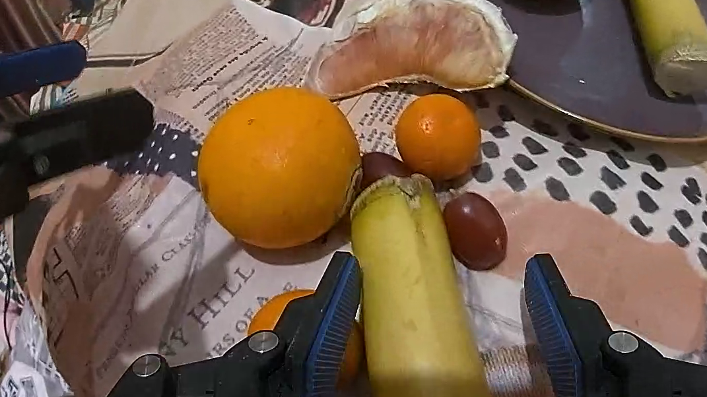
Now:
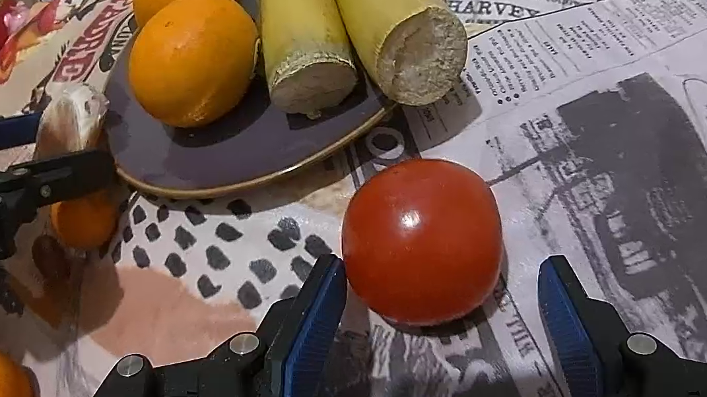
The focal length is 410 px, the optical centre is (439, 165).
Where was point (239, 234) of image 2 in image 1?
[660, 184]
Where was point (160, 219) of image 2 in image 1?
[573, 155]
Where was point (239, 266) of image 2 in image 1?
[665, 212]
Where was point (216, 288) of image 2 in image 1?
[648, 229]
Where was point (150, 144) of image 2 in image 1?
[539, 79]
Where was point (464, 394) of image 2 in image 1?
out of view
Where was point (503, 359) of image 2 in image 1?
out of view
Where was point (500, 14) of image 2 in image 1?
out of view
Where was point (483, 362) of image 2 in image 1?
out of view
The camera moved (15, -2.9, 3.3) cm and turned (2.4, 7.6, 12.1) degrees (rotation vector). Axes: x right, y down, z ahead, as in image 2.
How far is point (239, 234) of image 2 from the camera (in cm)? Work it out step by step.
Match in image 1: (660, 184)
Lens distortion: too large to triangulate
Estimated depth ≈ 13.9 cm
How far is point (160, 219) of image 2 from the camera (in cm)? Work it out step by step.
Match in image 1: (573, 155)
Lens distortion: too large to triangulate
Estimated depth ≈ 14.1 cm
